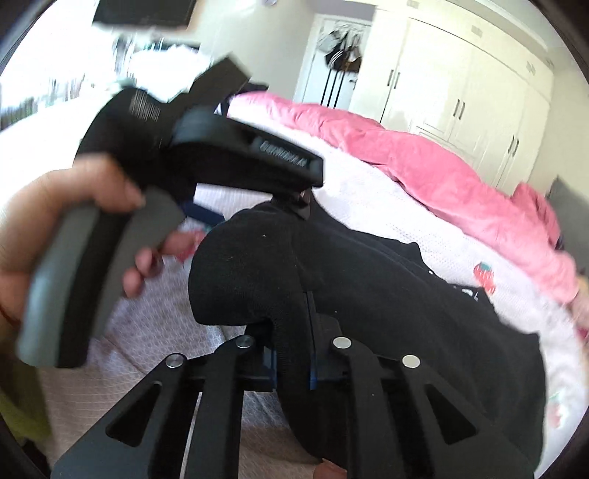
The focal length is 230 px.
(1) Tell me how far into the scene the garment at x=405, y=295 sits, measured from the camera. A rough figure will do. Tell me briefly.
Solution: Around 0.18 metres.
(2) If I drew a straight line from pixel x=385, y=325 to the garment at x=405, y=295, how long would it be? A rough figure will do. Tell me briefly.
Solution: Roughly 0.04 metres.
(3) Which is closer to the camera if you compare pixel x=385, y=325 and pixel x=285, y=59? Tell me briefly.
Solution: Pixel x=385, y=325 is closer to the camera.
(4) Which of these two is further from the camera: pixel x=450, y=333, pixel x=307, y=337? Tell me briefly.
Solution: Farther: pixel x=450, y=333
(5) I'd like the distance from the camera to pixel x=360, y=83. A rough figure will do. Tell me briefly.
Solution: It's about 2.00 metres away.
